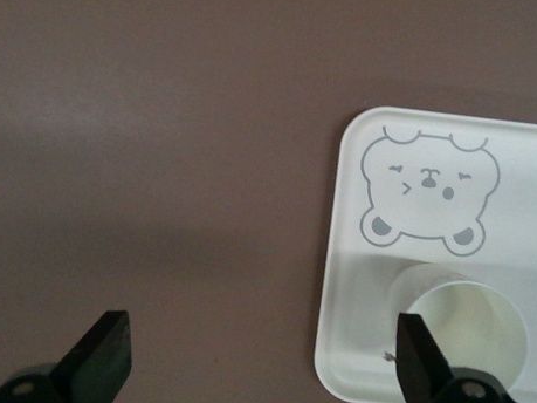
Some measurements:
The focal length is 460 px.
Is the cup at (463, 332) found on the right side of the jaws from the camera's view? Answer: Yes
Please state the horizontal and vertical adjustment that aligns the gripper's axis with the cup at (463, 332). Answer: Shift 13.9 centimeters to the right and 7.8 centimeters down.
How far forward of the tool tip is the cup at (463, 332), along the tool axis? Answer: Estimated 16.8 centimeters.
